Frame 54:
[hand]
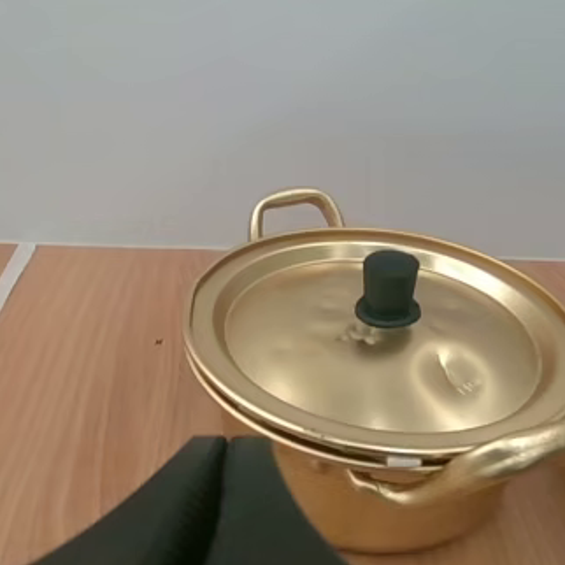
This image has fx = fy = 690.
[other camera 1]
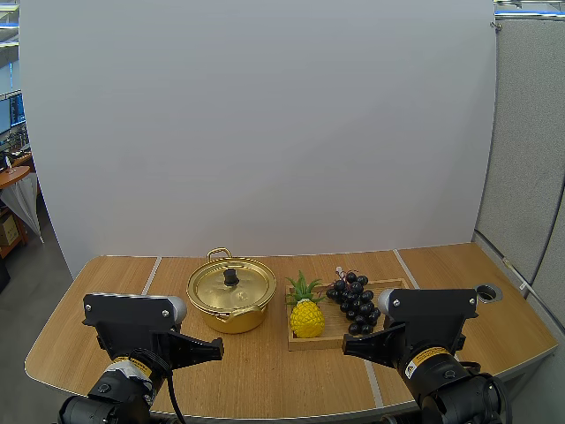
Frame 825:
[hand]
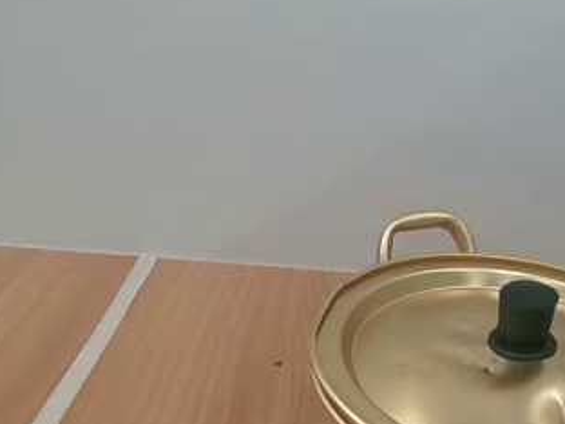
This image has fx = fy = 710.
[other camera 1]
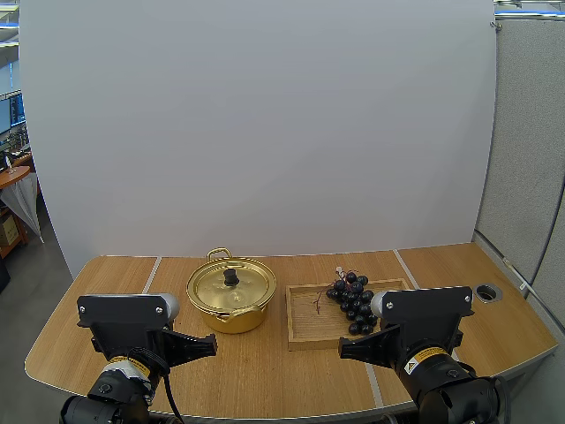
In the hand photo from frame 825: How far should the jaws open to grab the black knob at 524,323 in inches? 0.8 inches
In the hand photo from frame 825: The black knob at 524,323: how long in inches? 1.3 inches
